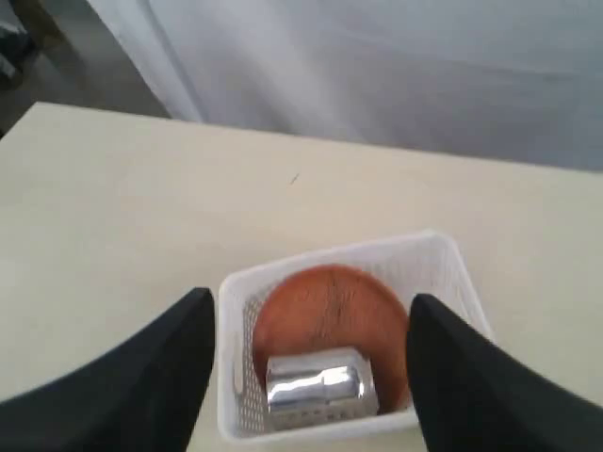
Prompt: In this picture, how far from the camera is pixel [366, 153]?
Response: roughly 59.9 centimetres

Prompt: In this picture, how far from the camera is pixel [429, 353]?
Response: roughly 10.2 centimetres

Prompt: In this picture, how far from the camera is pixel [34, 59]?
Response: roughly 253.0 centimetres

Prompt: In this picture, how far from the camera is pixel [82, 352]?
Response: roughly 52.9 centimetres

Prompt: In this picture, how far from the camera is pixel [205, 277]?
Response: roughly 54.7 centimetres

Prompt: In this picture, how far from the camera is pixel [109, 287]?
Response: roughly 57.3 centimetres

